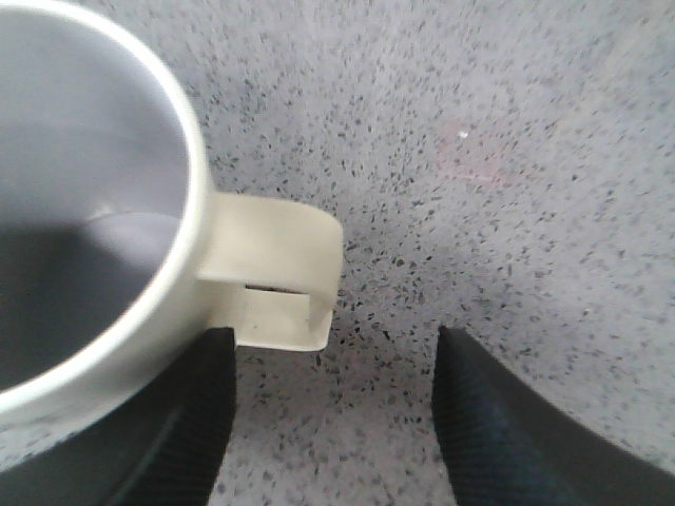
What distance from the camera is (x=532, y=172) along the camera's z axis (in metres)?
0.213

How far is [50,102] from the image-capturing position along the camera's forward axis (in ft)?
0.465

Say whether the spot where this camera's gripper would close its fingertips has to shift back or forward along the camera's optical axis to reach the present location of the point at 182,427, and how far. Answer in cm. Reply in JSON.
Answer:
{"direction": "back", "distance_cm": 3.7}

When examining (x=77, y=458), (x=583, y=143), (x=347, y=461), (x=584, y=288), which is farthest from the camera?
(x=583, y=143)

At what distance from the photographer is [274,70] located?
222mm

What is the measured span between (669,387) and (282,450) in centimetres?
13.7

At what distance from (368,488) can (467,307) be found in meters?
0.071

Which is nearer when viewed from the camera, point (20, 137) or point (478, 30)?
point (20, 137)

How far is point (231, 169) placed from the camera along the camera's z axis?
205mm

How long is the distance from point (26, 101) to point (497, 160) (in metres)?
0.166

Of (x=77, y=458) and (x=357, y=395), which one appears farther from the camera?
(x=357, y=395)

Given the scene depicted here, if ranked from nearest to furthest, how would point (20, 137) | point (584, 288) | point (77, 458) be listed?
point (77, 458), point (20, 137), point (584, 288)

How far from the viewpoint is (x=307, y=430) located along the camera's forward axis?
0.172m

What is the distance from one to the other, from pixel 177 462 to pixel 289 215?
0.176ft

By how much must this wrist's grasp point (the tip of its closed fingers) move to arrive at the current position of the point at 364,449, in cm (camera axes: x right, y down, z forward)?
(0.7, 3.6, 5.4)

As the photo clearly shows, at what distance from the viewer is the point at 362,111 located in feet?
0.718

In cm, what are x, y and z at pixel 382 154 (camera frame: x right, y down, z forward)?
(2.0, -3.5, 21.2)

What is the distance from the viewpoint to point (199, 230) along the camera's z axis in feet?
0.317

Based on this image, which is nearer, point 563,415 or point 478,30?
point 563,415

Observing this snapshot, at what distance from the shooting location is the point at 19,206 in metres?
0.165

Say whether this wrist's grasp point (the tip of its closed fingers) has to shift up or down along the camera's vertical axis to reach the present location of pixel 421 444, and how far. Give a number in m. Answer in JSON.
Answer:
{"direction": "down", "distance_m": 0.035}

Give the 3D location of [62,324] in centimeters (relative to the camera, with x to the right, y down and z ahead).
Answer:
(-9.0, 2.8, 17.4)

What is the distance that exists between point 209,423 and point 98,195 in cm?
11.6

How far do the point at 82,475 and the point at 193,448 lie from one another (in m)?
0.019

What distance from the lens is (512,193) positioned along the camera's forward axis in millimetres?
209

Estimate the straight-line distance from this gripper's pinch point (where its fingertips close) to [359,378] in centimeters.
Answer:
6.5

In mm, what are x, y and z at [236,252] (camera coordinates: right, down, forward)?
(-20, 2, 105)
